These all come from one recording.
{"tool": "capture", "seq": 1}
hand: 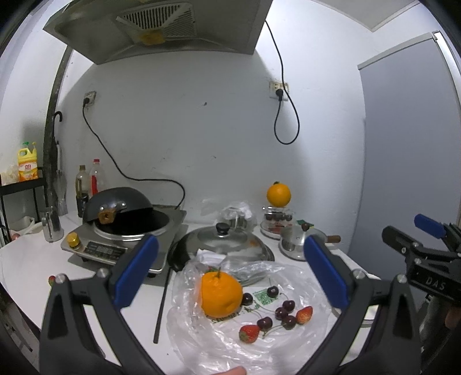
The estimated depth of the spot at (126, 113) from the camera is 27.1 inches.
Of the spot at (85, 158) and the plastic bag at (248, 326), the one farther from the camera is the spot at (85, 158).
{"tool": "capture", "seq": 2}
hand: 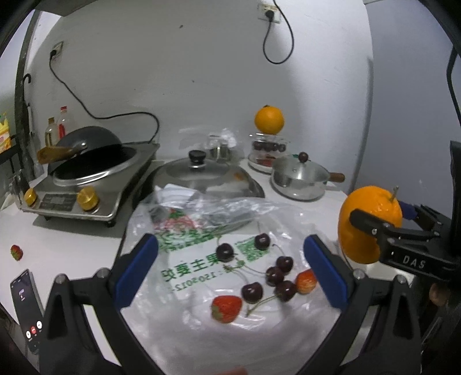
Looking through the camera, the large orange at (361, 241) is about 5.6 inches away.
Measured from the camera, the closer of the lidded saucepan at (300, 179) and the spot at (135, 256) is the spot at (135, 256).
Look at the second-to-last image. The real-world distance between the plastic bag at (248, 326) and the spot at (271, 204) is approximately 19.0 inches.
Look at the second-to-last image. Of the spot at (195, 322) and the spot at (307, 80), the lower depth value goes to the spot at (195, 322).
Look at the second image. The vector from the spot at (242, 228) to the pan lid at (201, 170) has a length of 6.2 inches.
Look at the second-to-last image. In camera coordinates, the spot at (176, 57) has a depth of 26.1 inches.
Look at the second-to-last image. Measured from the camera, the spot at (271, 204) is 26.1 inches away.
